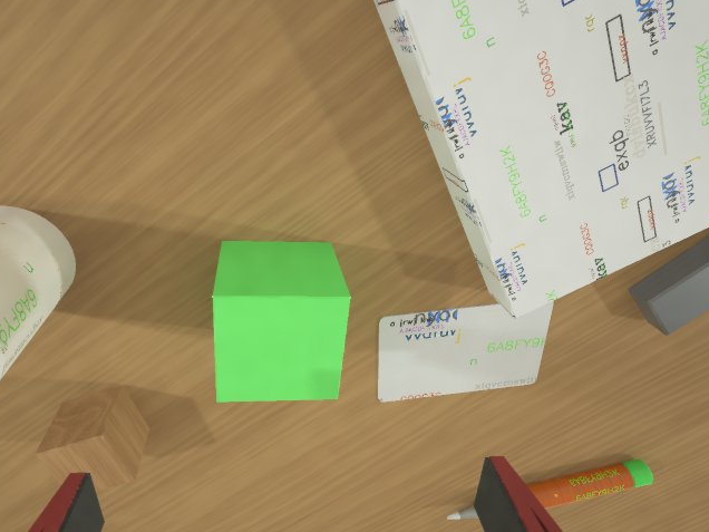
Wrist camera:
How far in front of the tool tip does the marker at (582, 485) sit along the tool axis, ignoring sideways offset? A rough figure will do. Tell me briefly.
Looks like 10 cm.
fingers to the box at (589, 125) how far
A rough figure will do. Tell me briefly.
I'd put it at 15 cm.
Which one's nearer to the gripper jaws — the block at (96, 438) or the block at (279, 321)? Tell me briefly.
Looks like the block at (279, 321).
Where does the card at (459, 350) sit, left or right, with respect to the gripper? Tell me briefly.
Going by the photo, right.
